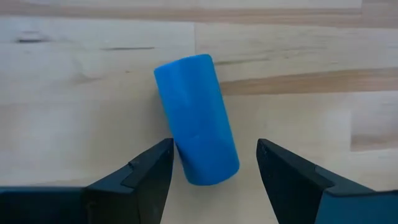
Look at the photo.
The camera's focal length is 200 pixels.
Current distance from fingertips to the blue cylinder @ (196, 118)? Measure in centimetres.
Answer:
Approximately 2.4 centimetres.
